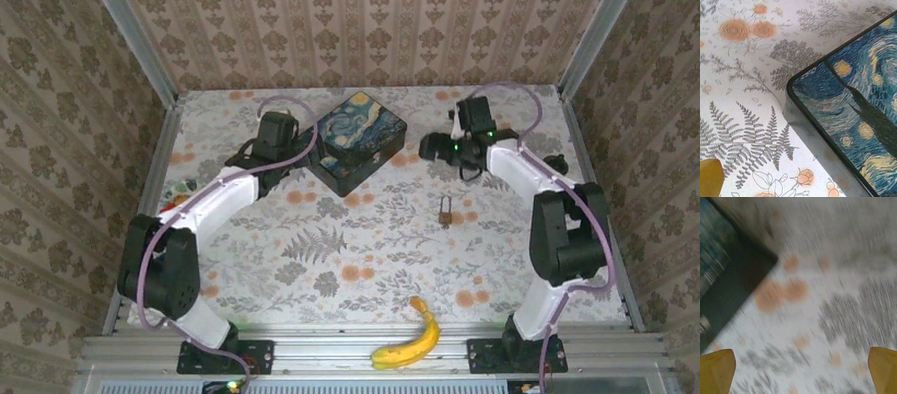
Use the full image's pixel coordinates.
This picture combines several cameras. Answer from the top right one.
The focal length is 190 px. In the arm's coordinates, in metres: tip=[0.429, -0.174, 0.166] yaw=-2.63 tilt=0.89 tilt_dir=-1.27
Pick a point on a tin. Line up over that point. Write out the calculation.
Tin: at (893, 91)
Going straight down, the gripper lands at: (787, 175)
Offset right in the image ≈ 0.094 m
Offset up in the image ≈ 0.075 m
Image right, in the arm's axes = (cos(yaw), sin(yaw)) = (cos(-2.63), sin(-2.63)) = (-0.872, -0.490)
Image up, in the arm's axes = (-sin(yaw), cos(yaw)) = (0.490, -0.872)
Move = offset right · image right + offset up · image up = 0.094 · (-0.872, -0.490) + 0.075 · (0.490, -0.872) = (-0.045, -0.111) m
Goal = tip + move = (0.429, -0.174) + (-0.045, -0.111) = (0.384, -0.285) m
Length of the move = √((-0.045)² + (-0.111)²) = 0.120 m
Lined up before moving (within 0.02 m)? 0.120 ≥ 0.02, so no
